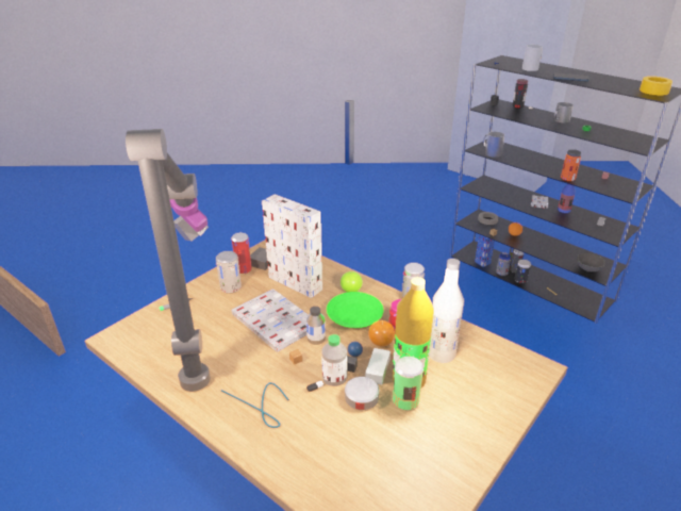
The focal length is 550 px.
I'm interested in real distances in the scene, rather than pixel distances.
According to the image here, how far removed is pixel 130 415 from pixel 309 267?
1234 mm

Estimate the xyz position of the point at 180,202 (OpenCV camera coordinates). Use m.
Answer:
(-0.393, -0.129, 1.349)

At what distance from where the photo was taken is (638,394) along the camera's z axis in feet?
7.973

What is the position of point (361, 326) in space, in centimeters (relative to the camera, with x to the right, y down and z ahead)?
(5.9, 20.3, 157.3)

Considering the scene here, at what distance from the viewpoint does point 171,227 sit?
1166 millimetres

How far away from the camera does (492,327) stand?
281.3 cm

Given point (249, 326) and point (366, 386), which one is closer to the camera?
point (366, 386)

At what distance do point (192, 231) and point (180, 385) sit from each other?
16.25 inches

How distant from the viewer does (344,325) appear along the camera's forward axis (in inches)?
62.03

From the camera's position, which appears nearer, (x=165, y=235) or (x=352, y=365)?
(x=165, y=235)

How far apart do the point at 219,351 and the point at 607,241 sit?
198.6cm

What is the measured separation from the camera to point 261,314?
1.626 meters

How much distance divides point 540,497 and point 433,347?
97.3 cm

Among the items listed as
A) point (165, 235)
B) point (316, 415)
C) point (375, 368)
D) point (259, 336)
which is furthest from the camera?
point (259, 336)

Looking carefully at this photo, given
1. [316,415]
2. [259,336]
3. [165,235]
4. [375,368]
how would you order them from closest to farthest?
[165,235], [316,415], [375,368], [259,336]

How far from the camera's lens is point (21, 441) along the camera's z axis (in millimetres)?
2233

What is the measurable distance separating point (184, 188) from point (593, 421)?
195.0 centimetres

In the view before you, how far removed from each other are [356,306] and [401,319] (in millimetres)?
402

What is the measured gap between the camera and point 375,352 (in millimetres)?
1465

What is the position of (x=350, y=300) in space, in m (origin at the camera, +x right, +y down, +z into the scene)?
(0.031, 0.139, 1.692)

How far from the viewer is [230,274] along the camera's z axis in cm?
169.9

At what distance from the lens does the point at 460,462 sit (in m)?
1.216
